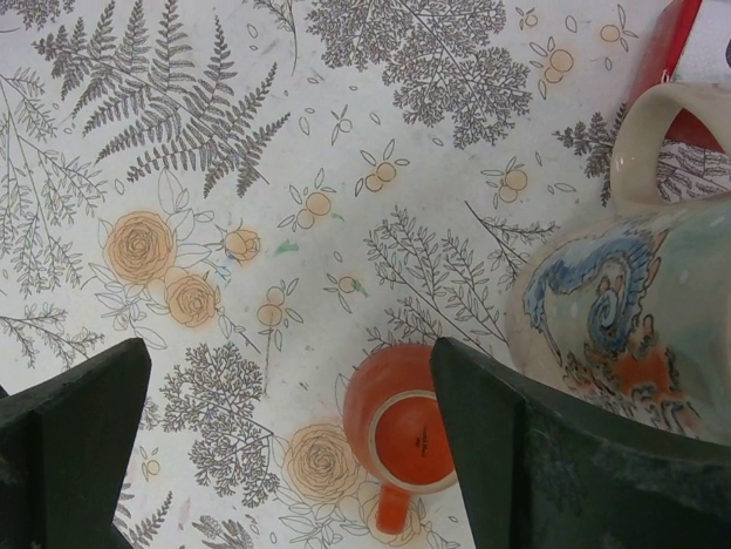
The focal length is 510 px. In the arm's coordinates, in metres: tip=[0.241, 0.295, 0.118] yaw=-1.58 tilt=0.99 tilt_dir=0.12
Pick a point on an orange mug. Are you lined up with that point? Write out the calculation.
Orange mug: pixel (391, 421)
Spot straight below the gripper: (332, 345)
Error right in the image ≈ 0.029 m
Error up in the image ≈ -0.028 m
Image right, in the arm's axes = (cos(yaw), sin(yaw)) = (cos(-1.58), sin(-1.58)) = (-0.009, -1.000)
Image up, in the arm's axes = (-sin(yaw), cos(yaw)) = (1.000, -0.009)
Move = error right × image right + error up × image up = 0.029 × (-0.009, -1.000) + (-0.028) × (1.000, -0.009) = (-0.028, -0.029) m
Goal = tip + move = (0.241, 0.295) + (-0.028, -0.029) = (0.213, 0.266) m
Distance to move = √((-0.028)² + (-0.029)²) = 0.040 m
Lined up (within 0.02 m)? 0.040 ≥ 0.02, so no
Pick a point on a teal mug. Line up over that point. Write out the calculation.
Teal mug: pixel (647, 302)
Spot straight below the gripper: (332, 345)
Error right in the image ≈ 0.093 m
Error up in the image ≈ 0.012 m
Image right, in the arm's axes = (cos(yaw), sin(yaw)) = (cos(-1.58), sin(-1.58)) = (-0.009, -1.000)
Image up, in the arm's axes = (-sin(yaw), cos(yaw)) = (1.000, -0.009)
Move = error right × image right + error up × image up = 0.093 × (-0.009, -1.000) + 0.012 × (1.000, -0.009) = (0.011, -0.093) m
Goal = tip + move = (0.241, 0.295) + (0.011, -0.093) = (0.252, 0.202) m
Distance to move = √(0.011² + (-0.093)²) = 0.094 m
Lined up before moving (within 0.02 m)? 0.094 ≥ 0.02, so no
